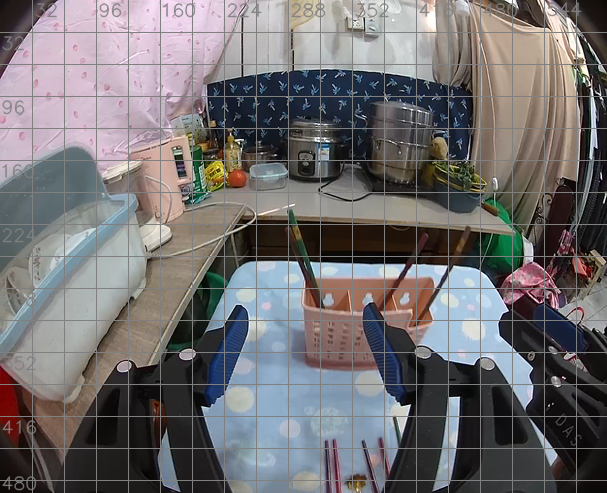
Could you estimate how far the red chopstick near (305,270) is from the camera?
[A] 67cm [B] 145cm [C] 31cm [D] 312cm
[C]
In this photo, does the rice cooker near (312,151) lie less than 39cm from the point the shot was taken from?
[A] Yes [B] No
[B]
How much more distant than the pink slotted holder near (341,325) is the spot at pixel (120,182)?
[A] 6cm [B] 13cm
[B]
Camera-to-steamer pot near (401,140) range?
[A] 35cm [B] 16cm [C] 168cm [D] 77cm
[D]
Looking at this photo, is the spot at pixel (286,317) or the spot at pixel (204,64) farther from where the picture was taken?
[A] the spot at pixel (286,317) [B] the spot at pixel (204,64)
[B]
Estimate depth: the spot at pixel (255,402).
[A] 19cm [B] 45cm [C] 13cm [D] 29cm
[D]
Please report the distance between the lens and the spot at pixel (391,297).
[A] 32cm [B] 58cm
[A]
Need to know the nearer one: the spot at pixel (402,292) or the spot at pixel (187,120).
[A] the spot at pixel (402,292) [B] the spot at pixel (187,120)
[A]
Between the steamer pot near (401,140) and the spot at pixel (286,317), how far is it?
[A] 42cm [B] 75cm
[B]
